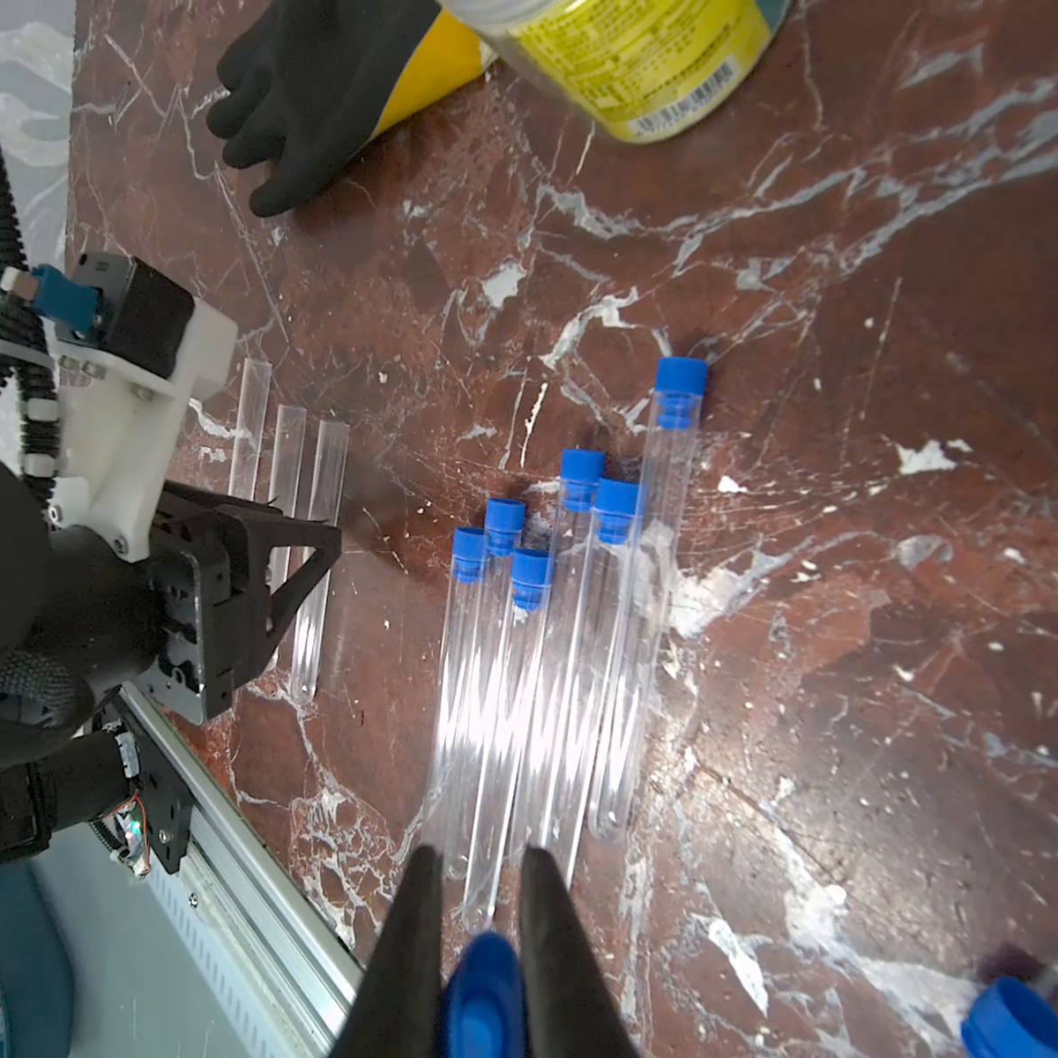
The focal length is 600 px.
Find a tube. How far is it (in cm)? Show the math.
Location: (510, 696)
Edge pixels: (465, 925), (539, 550)
Apparent size = √((539 - 465)² + (925 - 550)²) = 382 px
True size ≈ 16.8 cm
Depth = focal length × true size / apparent size = 600 × 16.8 / 382 = 26.4 cm
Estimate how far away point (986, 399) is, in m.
0.15
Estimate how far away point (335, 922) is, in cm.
34.0
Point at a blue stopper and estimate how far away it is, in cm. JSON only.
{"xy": [1010, 1026], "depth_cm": 14.2}
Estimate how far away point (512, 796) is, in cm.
24.9
